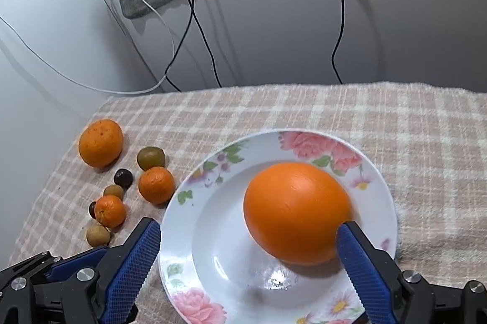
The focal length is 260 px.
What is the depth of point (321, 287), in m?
0.15
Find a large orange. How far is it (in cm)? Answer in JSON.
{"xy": [296, 207], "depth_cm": 13.9}
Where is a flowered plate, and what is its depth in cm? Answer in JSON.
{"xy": [236, 294], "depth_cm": 16.9}
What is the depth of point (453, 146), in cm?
18.8
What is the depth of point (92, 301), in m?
0.06
